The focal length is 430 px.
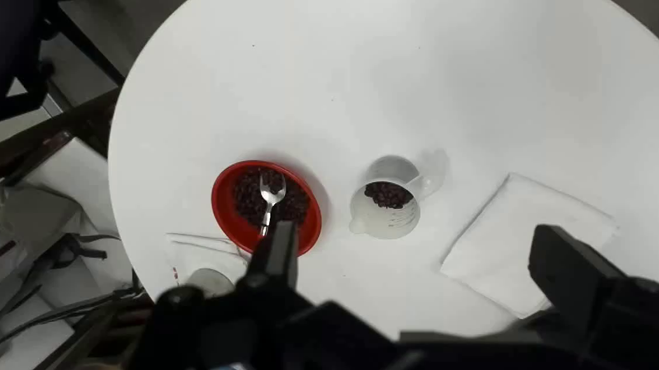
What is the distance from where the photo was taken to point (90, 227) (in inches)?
42.09

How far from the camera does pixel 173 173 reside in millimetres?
692

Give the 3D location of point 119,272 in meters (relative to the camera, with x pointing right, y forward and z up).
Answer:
(-0.548, 1.114, -0.229)

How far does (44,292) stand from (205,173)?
2.739ft

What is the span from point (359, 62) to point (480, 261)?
12.42 inches

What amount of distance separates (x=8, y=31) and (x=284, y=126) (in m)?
0.783

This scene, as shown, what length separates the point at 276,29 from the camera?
0.530 m

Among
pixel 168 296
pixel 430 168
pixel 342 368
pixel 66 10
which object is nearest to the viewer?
pixel 342 368

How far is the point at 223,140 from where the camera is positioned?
633 mm

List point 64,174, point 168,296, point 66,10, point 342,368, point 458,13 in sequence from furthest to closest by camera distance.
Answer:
point 66,10
point 64,174
point 458,13
point 168,296
point 342,368

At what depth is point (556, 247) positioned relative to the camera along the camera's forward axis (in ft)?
0.461

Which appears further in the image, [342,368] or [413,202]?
[413,202]

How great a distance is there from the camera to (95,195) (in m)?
1.016

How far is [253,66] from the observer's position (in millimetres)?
562

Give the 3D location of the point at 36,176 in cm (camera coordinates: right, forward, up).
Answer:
(-71.2, 104.3, 2.0)

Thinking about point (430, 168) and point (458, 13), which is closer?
point (458, 13)

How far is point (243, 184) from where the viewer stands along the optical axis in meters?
0.642

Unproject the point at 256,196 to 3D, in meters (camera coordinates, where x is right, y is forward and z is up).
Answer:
(-0.112, 0.659, -0.018)

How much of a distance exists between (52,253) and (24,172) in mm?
215

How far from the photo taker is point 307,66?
0.542m

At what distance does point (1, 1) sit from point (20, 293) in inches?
27.71

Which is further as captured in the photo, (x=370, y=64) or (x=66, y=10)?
(x=66, y=10)

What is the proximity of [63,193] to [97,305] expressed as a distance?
0.327 m
